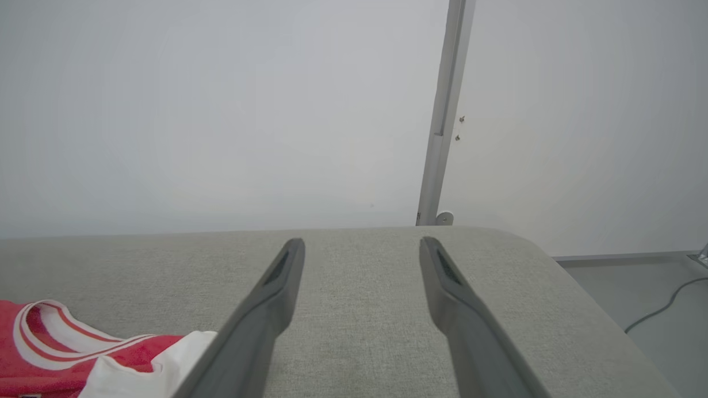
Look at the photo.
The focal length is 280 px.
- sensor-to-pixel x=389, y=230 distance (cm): 44.2
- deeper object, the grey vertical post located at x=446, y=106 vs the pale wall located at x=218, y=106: grey vertical post
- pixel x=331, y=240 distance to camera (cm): 40.6
